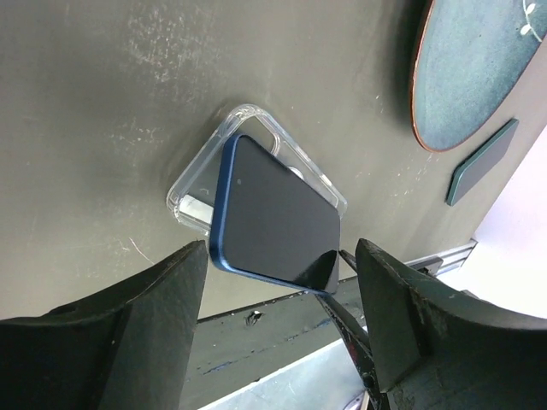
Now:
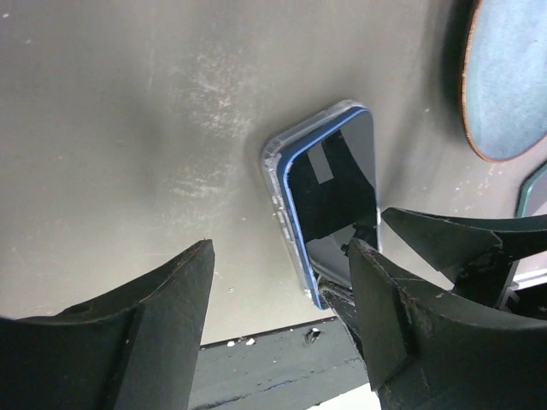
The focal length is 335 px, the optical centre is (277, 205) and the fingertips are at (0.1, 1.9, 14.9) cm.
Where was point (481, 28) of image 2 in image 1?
[435, 17]
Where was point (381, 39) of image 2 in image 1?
[338, 20]
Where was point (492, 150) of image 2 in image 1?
[434, 141]
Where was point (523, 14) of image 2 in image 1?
[472, 7]
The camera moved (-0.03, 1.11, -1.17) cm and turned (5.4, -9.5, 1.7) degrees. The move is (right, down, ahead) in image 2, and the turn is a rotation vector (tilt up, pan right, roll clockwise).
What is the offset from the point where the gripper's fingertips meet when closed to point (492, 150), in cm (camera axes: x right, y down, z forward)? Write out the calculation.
In image 1: (434, 141)
Lens distortion: small, but the shift is too small to rely on once the turn is undone
Depth by eye ≈ 27.0 cm
Right of the camera ≈ 17.5 cm
Down from the camera ≈ -4.5 cm
Offset = (right, down, depth) - fingertips = (17.5, -4.5, 27.0) - (0.1, 1.9, 14.9) = (17.4, -6.4, 12.1) cm
Would closing now pinch that exact spot? no
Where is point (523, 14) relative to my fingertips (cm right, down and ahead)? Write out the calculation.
In image 1: (472, 7)
Lens distortion: small
Corrected for the turn = (472, 7) rotated by (-5.4, 9.5, -1.7) degrees = (535, 21)
Disparity in x = 535 - 523 = 12 px
Pixels from centre = 535 - 277 = 258 px
Depth = (focal length * move right - pixels from centre * move ahead) / disparity = (335 * (-0.03) - 258 * (-1.17)) / 12 = (-10.05 - (-301.86)) / 12 = 291.81 / 12 = 24.3 cm
Right of the camera ≈ 18.0 cm
Down from the camera ≈ -14.1 cm
Offset = (right, down, depth) - fingertips = (18.0, -14.1, 24.3) - (0.1, 1.9, 14.9) = (17.9, -16.0, 9.4) cm
Would closing now pinch that exact spot? no
